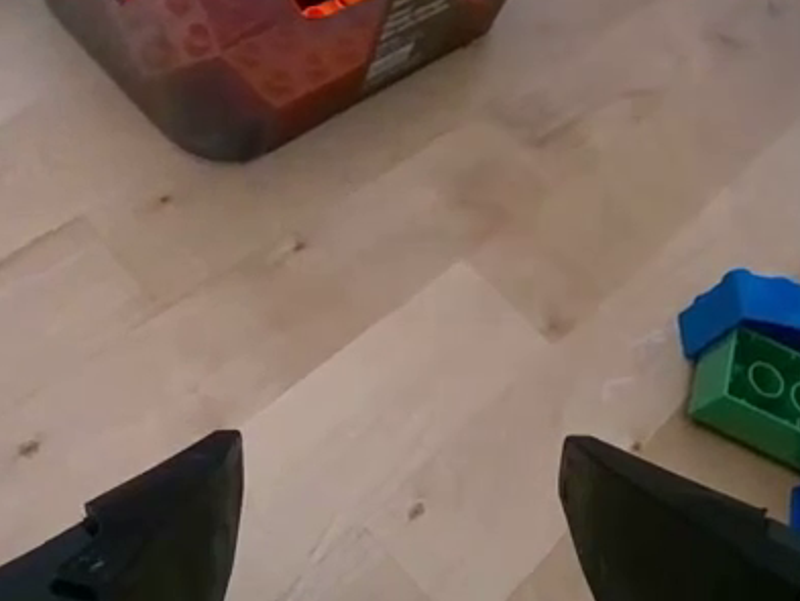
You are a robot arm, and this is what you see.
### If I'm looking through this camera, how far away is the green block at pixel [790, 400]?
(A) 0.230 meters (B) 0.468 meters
A

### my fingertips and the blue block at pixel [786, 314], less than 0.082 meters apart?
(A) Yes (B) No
B

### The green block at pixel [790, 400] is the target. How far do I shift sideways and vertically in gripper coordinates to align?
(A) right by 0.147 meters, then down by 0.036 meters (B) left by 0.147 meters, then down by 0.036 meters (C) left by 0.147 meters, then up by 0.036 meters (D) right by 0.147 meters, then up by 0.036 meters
A

